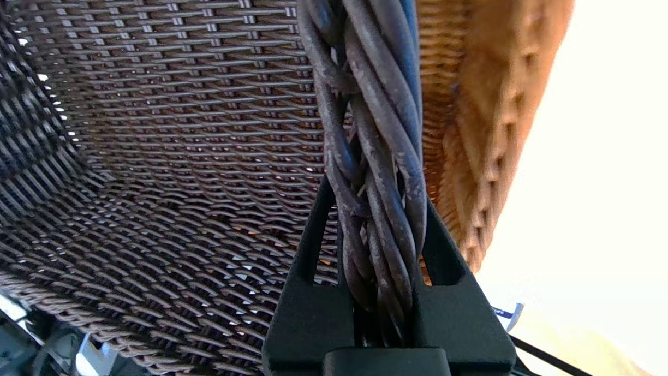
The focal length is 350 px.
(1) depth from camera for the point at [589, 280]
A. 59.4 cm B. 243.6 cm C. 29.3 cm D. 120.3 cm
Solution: C. 29.3 cm
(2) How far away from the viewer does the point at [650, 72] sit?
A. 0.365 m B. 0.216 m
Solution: B. 0.216 m
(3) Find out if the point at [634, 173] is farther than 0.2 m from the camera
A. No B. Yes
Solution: B. Yes
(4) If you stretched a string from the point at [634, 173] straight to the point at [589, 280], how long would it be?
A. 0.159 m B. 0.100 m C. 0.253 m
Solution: B. 0.100 m
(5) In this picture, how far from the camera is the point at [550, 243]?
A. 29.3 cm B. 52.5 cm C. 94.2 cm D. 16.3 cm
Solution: A. 29.3 cm
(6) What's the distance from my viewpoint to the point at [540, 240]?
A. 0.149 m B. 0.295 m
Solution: B. 0.295 m
